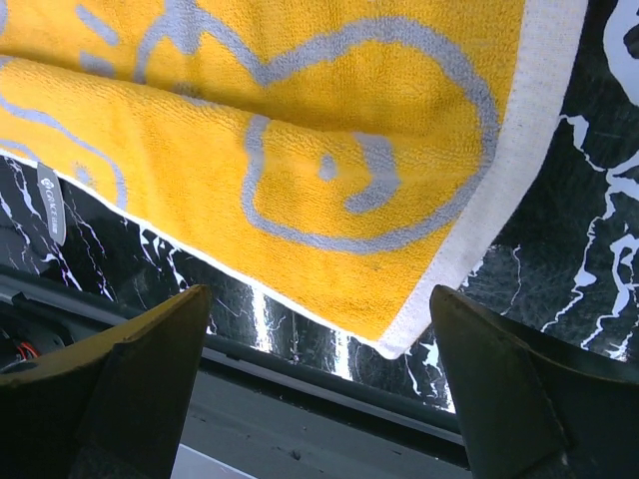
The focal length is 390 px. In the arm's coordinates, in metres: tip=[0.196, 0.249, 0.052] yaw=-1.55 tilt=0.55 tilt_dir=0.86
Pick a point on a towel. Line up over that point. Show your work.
Towel: at (340, 152)
Going straight down, the gripper lands at: (354, 248)
Gap right in the image ≈ 0.000 m
Gap up in the image ≈ 0.049 m
Image right, in the arm's axes = (cos(yaw), sin(yaw)) = (cos(-1.55), sin(-1.55)) = (0.021, -1.000)
Image up, in the arm's axes = (-sin(yaw), cos(yaw)) = (1.000, 0.021)
Move = gap right * image right + gap up * image up = 0.000 * (0.021, -1.000) + 0.049 * (1.000, 0.021) = (0.049, 0.001) m
Target = tip + move = (0.196, 0.249) + (0.049, 0.001) = (0.245, 0.250) m
Length of the move = sqrt(0.049^2 + 0.001^2) = 0.049 m
Lined up before the move (within 0.02 m)? 0.049 >= 0.02, so no
